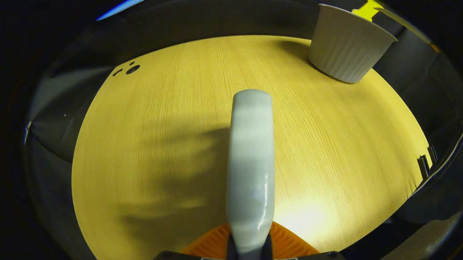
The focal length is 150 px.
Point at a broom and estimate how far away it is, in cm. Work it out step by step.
Pixel: (250, 169)
Opposite edges: (226, 204), (274, 204)
Apparent size = 274 - 226 = 48 px
Actual size ≈ 3.1 cm
Depth = focal length · actual size / apparent size = 150 · 3.1 / 48 = 9.7 cm
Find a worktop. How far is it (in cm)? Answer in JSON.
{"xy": [172, 135], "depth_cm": 17.6}
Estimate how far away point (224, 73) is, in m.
0.221
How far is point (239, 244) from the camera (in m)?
0.086
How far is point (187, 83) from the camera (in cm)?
20.9
